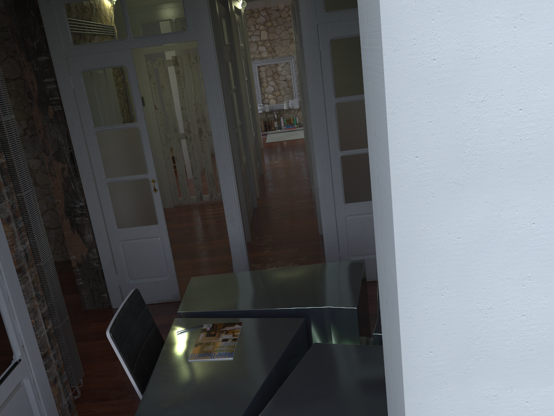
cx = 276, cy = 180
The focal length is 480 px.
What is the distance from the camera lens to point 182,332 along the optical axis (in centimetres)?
256

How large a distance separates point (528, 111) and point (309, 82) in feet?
9.50

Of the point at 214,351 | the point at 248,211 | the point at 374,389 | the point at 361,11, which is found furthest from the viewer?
the point at 248,211

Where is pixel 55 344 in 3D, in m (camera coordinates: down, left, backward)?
(0.93, 1.25, -2.71)

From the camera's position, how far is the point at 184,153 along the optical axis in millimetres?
8425

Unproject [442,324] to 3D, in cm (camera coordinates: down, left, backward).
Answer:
(31, -36, -104)

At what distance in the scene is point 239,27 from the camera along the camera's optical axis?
7.50m

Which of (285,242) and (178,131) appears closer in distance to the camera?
(285,242)

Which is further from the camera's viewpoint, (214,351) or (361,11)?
(214,351)

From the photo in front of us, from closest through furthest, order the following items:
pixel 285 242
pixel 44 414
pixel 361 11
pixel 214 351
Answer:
pixel 361 11 → pixel 214 351 → pixel 44 414 → pixel 285 242

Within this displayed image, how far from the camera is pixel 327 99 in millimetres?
3759

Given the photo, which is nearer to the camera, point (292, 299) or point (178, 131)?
point (292, 299)

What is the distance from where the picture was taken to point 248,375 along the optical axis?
2156 millimetres

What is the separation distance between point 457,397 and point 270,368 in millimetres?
1235

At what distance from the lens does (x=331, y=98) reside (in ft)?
12.3

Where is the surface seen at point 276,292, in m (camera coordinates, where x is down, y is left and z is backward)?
(0.66, 0.00, -2.85)

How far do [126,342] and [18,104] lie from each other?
378 cm

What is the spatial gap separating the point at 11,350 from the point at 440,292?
391 centimetres

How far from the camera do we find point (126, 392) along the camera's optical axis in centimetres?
316

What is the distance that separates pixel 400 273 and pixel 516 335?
0.30 meters

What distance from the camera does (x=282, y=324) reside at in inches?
99.3

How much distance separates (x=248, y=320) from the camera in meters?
2.59

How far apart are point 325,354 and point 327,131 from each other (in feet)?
6.64
